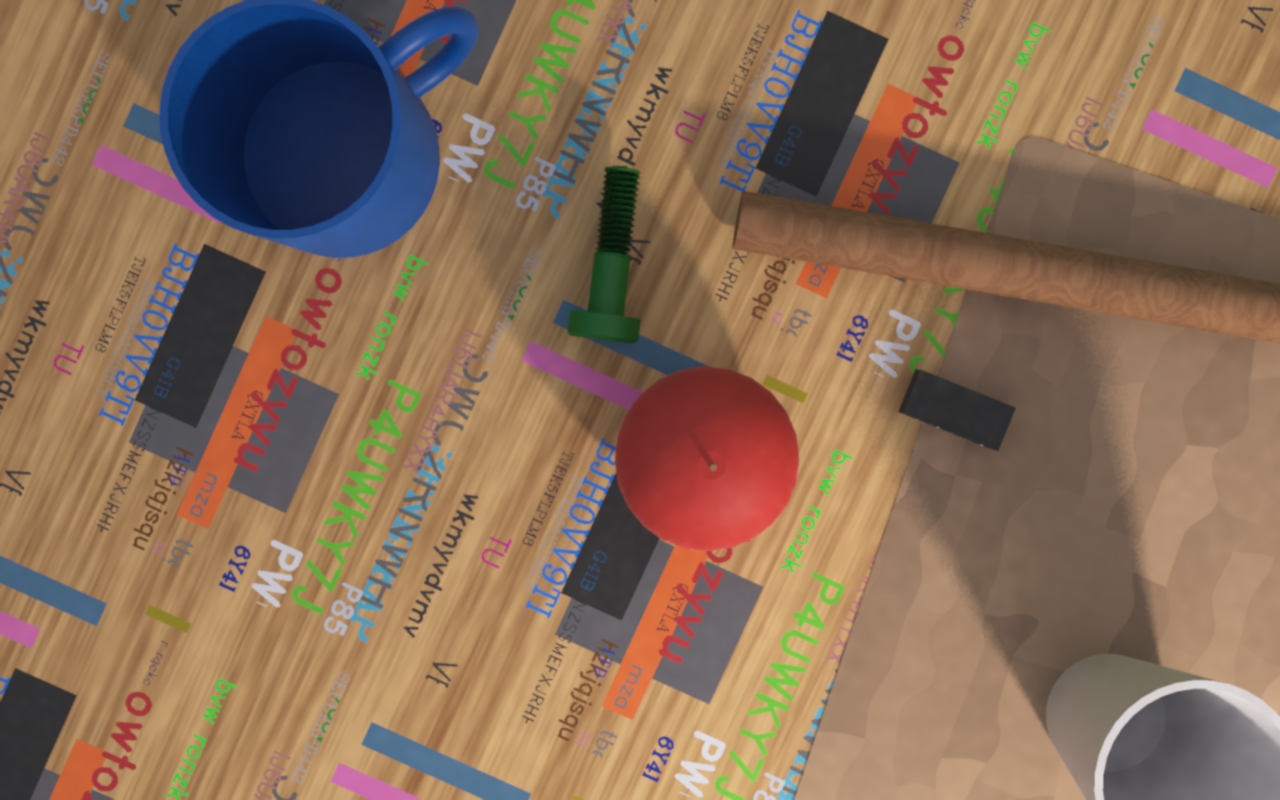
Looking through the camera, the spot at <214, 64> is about 19.6 inches away.
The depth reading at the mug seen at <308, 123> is 22.2 inches.
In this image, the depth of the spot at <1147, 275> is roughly 21.6 inches.
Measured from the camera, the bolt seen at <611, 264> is 21.6 inches away.
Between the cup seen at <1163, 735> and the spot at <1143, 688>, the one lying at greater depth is the cup seen at <1163, 735>.
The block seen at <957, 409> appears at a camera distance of 22.2 inches.
